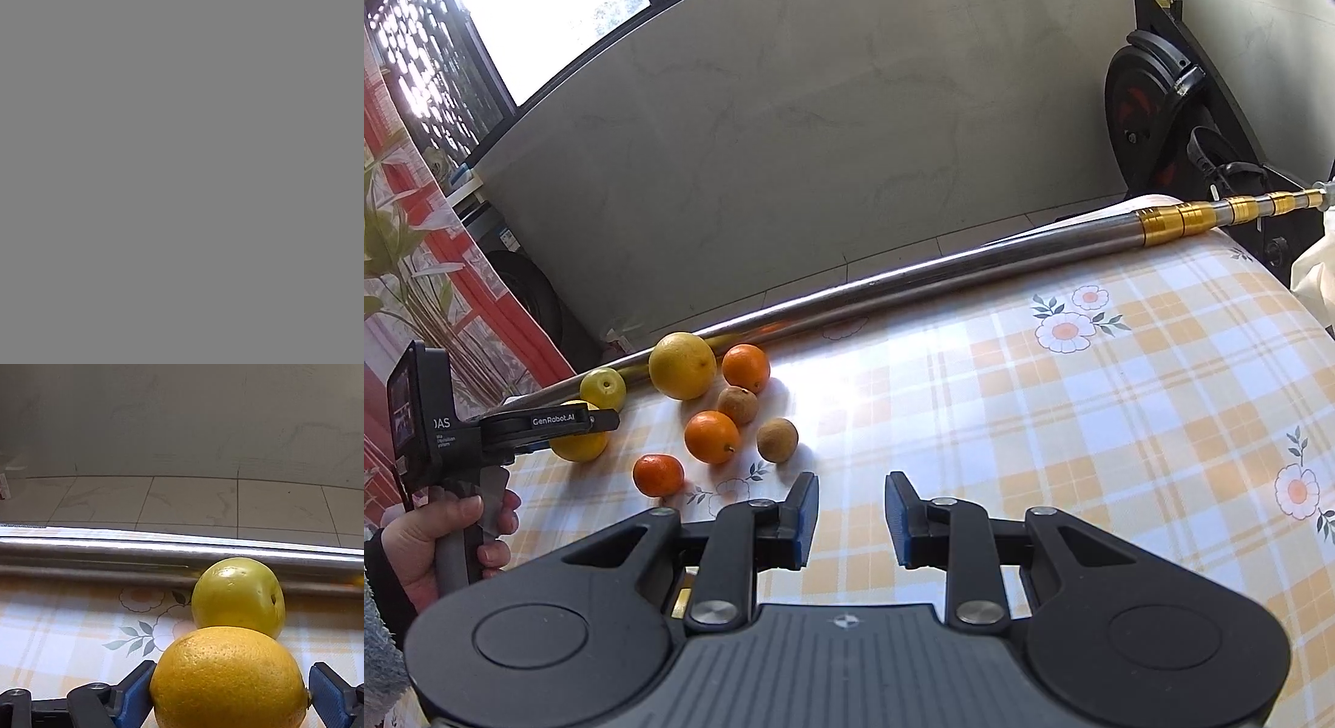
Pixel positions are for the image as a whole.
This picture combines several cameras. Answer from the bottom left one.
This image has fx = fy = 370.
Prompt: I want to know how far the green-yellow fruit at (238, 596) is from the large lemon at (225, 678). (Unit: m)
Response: 0.058 m

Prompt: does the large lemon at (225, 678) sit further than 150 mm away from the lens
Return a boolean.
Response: False

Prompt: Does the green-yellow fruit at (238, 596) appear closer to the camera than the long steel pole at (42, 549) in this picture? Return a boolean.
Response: True

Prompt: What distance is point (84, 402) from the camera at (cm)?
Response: 115.1 cm

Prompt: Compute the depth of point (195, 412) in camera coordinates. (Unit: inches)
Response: 44.7 in

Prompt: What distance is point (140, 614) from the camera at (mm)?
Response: 209 mm

